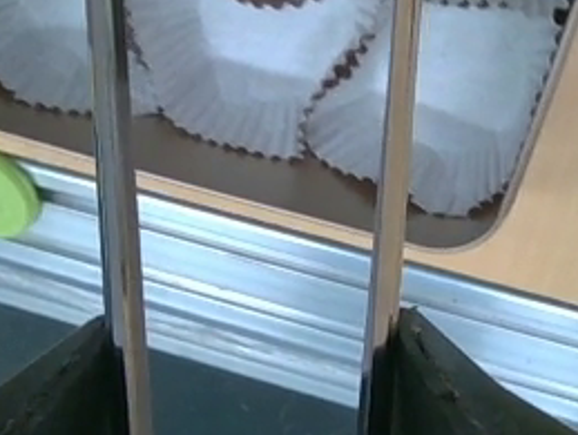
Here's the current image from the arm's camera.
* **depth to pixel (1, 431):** 92 mm
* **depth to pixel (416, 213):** 280 mm
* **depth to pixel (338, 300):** 366 mm
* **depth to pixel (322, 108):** 278 mm
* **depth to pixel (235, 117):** 297 mm
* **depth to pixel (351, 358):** 383 mm
